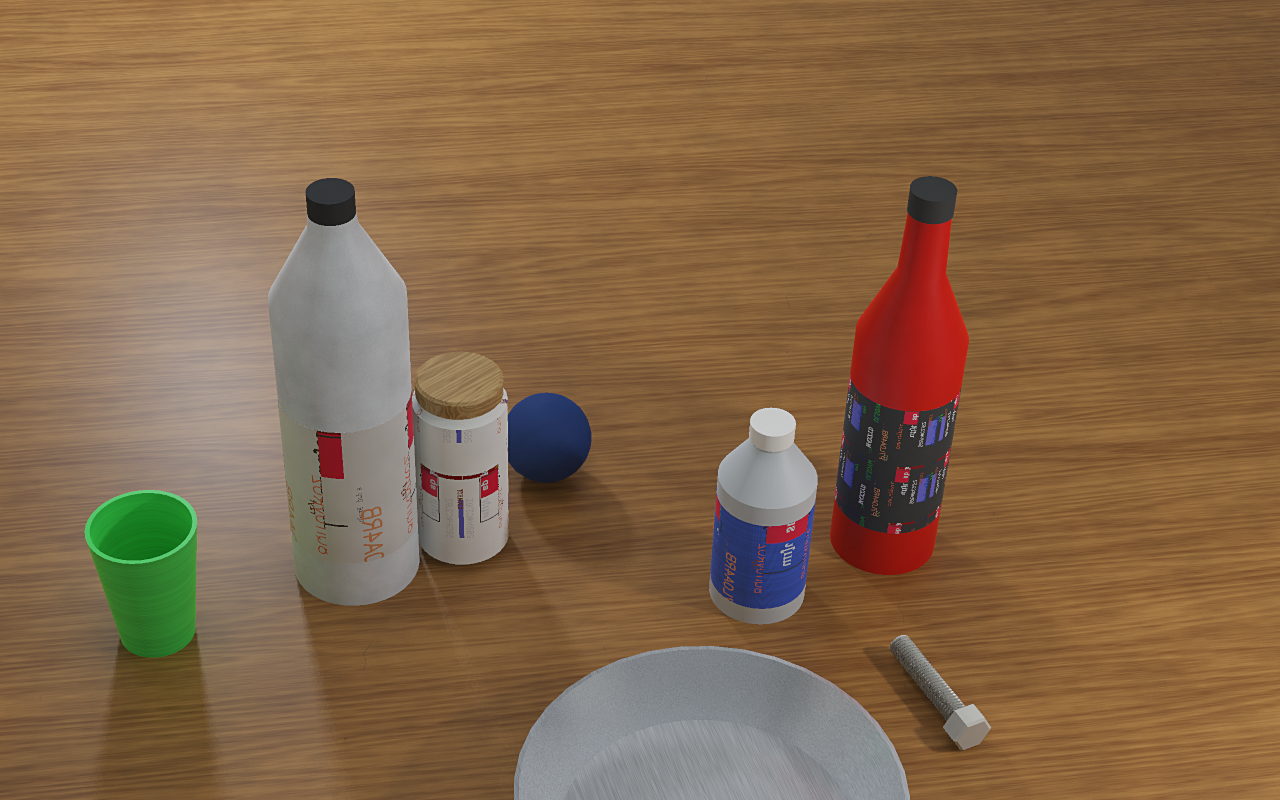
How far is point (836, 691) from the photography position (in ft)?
4.22

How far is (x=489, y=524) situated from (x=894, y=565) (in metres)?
0.29

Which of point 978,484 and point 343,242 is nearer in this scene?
point 343,242

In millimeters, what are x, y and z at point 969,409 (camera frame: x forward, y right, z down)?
(1590, 260, 7)

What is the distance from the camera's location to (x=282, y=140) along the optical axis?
6.134ft

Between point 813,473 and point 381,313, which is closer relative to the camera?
point 381,313

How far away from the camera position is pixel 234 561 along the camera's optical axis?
142.6 cm

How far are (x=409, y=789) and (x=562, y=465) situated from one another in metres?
0.29

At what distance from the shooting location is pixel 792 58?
6.642 feet

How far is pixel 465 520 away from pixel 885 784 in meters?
0.35

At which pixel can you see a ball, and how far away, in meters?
[547, 437], 1.460 meters

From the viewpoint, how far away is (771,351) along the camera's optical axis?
1641 mm

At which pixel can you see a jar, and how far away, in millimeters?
[461,457], 1362 millimeters

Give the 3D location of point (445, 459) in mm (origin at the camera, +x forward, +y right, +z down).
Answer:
(1364, -132, 40)

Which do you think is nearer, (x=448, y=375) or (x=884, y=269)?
(x=448, y=375)

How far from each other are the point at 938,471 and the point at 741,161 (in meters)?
0.56

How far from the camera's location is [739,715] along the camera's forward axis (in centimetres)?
131.6

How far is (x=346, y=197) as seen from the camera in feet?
4.04

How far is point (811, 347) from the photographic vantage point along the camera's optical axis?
5.404 ft
